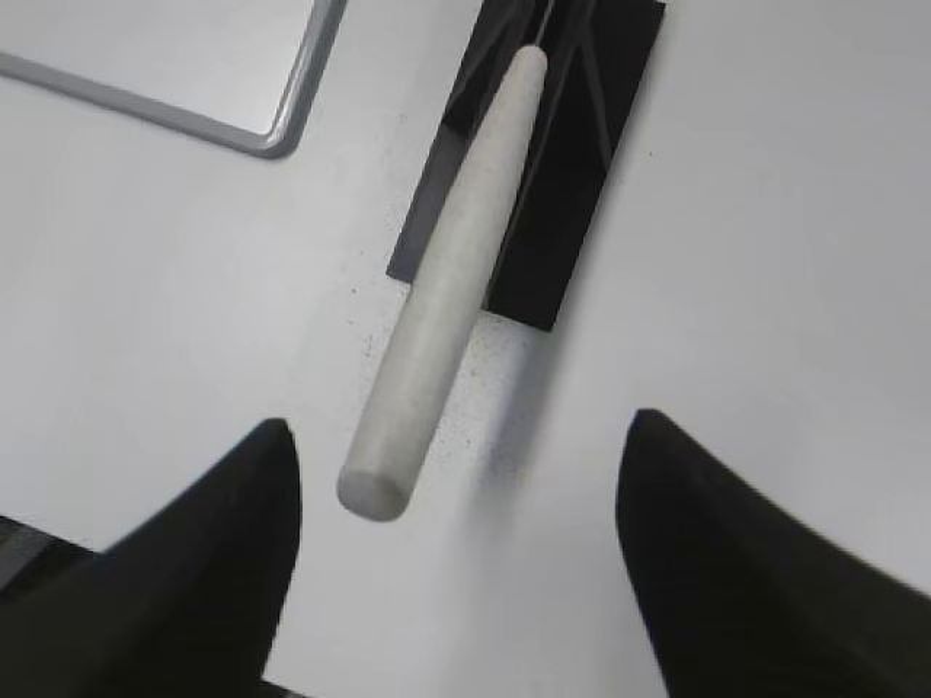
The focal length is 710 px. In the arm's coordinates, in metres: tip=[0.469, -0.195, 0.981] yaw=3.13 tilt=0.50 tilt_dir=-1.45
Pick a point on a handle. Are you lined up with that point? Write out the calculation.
Handle: pixel (431, 335)
Spot straight below the gripper: (485, 409)
Offset right in the picture ≈ -0.009 m
Offset up in the picture ≈ 0.026 m
Picture right, in the arm's axes = (cos(yaw), sin(yaw)) = (cos(3.13), sin(3.13)) = (-1.000, 0.012)
Picture up, in the arm's axes = (-sin(yaw), cos(yaw)) = (-0.012, -1.000)
Move = offset right · picture right + offset up · picture up = -0.009 · (-1.000, 0.012) + 0.026 · (-0.012, -1.000) = (0.009, -0.026) m
New position = tip + move = (0.469, -0.195) + (0.009, -0.026) = (0.478, -0.221) m
Distance to move = √(0.009² + (-0.026)²) = 0.028 m
Lined up (within 0.02 m)? 0.028 ≥ 0.02, so no
